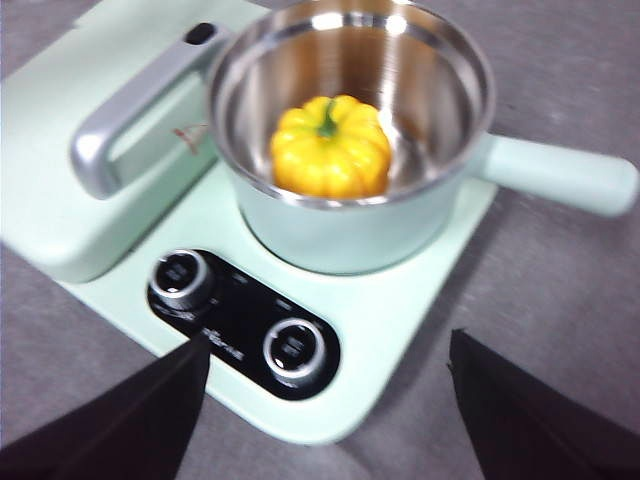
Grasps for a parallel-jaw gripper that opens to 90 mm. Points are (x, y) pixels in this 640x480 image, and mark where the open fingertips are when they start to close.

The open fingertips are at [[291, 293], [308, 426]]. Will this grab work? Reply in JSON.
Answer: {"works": false, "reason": "blocked"}

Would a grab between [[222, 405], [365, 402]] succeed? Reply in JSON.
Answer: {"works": false, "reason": "slips"}

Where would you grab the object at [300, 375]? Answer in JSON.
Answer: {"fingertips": [[258, 343], [334, 376]]}

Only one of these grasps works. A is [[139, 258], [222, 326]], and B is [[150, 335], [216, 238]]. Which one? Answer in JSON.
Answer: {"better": "A", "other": "blocked"}

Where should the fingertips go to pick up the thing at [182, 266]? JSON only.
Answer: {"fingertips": [[146, 245], [228, 328]]}

